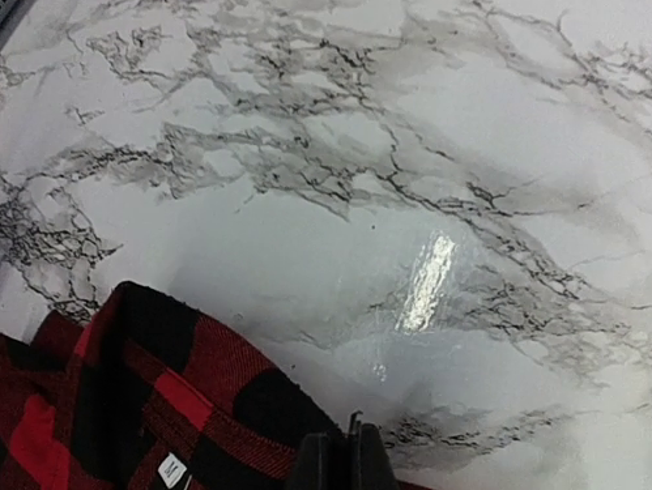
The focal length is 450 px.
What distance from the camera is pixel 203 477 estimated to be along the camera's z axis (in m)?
0.147

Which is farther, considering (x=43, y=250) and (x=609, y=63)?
(x=43, y=250)

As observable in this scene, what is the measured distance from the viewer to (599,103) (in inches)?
7.53

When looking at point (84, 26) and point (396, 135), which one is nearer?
point (396, 135)

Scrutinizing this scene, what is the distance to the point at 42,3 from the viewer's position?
0.294 m

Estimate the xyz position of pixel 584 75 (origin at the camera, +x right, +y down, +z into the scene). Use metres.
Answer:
(0.135, -0.087, 0.196)

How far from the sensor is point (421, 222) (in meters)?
0.195

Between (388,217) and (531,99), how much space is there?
9.4cm

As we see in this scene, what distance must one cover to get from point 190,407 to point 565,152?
0.647 feet

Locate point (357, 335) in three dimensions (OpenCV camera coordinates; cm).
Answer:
(1.3, 3.8, 18.8)

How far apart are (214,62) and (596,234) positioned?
0.717ft

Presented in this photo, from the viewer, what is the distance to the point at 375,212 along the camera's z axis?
19.9cm

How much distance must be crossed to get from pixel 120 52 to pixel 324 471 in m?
0.277

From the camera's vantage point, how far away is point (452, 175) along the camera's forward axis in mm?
197

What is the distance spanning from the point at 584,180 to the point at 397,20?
0.129 metres

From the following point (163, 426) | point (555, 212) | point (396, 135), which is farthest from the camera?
point (396, 135)

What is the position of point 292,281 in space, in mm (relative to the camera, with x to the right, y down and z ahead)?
(-15, 16, 199)

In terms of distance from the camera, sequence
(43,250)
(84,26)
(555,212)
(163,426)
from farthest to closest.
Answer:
(84,26), (43,250), (555,212), (163,426)

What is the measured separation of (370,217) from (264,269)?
0.053m

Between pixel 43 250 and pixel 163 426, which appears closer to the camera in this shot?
pixel 163 426

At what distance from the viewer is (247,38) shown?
23.7 cm

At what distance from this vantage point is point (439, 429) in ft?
0.567

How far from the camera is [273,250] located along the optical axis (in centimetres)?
20.4
